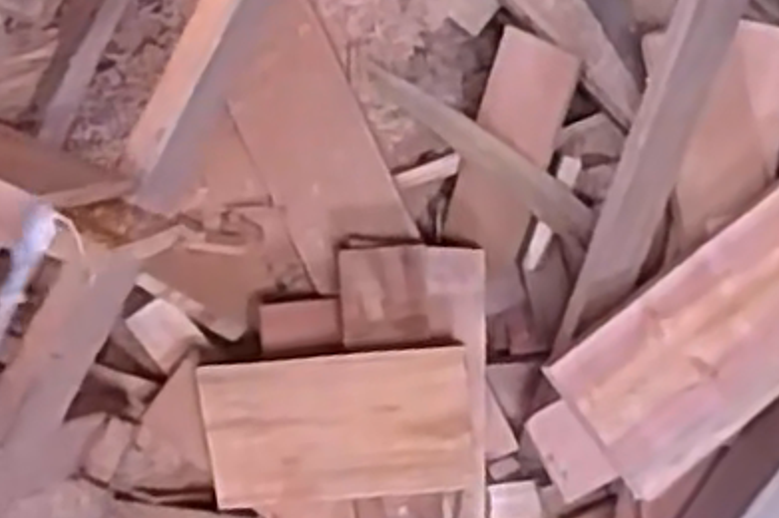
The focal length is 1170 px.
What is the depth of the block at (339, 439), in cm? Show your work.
Edges: (204, 443), (478, 415)
True size ~ 22.2 cm
Size in the image = sqrt((478 - 204)**2 + (443 - 415)**2) = 275 px
Distance = focal length * true size / size in the image = 1170 * 22.2 / 275 = 94.5 cm
